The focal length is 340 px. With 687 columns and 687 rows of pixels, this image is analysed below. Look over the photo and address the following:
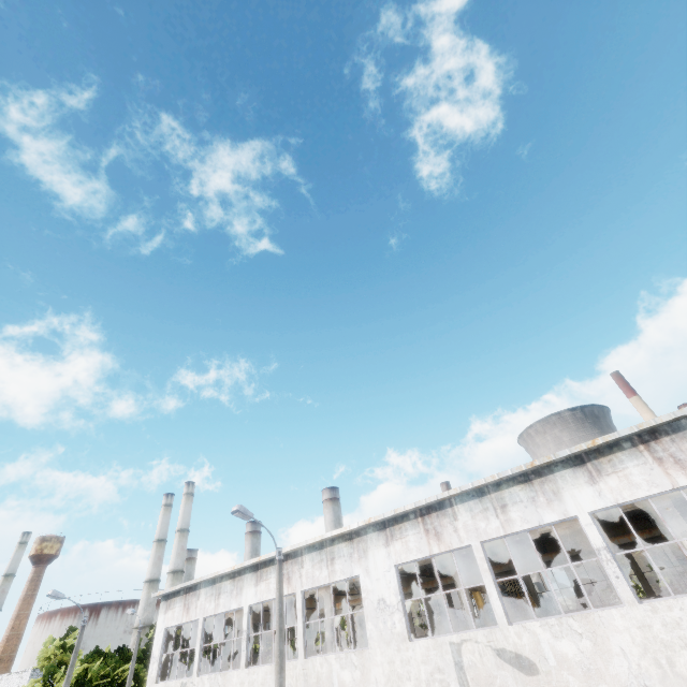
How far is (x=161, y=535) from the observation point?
63.9 metres

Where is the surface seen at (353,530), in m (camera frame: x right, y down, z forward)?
(0.52, 9.51, 17.44)

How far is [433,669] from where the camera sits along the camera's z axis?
1284 centimetres

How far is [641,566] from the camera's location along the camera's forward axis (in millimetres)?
28719

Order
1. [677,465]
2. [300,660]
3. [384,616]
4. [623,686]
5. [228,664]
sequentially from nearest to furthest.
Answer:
[623,686], [677,465], [384,616], [300,660], [228,664]

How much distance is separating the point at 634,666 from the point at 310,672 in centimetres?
1264

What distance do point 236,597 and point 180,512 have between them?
167 ft

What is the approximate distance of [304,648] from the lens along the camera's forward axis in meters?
16.3

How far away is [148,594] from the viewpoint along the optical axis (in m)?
57.8

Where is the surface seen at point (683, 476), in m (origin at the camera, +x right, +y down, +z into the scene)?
(11.03, 4.31, 11.16)

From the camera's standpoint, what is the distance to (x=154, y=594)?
79.2 feet

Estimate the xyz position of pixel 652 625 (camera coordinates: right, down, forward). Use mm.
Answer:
(9104, 8312, 10133)

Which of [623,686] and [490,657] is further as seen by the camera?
[490,657]

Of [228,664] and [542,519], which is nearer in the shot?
[542,519]

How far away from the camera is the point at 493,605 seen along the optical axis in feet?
41.4

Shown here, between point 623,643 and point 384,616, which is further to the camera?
point 384,616

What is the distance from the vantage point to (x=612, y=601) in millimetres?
27641

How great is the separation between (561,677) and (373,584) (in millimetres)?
7362

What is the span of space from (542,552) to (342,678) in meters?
17.1

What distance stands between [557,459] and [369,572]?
9734 mm

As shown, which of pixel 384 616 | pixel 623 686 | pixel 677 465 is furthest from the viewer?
pixel 384 616

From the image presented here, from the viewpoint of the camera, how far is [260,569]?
65.5ft

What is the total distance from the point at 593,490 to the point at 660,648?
4301 millimetres
